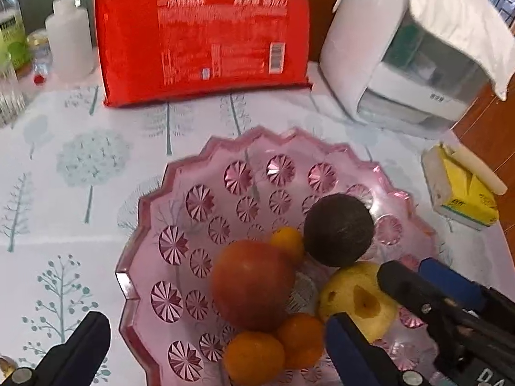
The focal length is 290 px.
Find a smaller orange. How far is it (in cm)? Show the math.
Pixel: (285, 239)
Edges: (277, 230), (304, 256)
Size in the image = √((304 - 277)² + (256 - 230)²) = 37 px
True size ≈ 3.3 cm
Distance from the camera = focal length × true size / size in the image = 290 × 3.3 / 37 = 25.9 cm
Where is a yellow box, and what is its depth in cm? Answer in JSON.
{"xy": [460, 196], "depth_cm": 29.5}
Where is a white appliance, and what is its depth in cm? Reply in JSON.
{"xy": [396, 78], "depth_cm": 28.5}
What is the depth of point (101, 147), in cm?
30.3
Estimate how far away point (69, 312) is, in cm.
22.3
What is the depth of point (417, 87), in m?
0.29
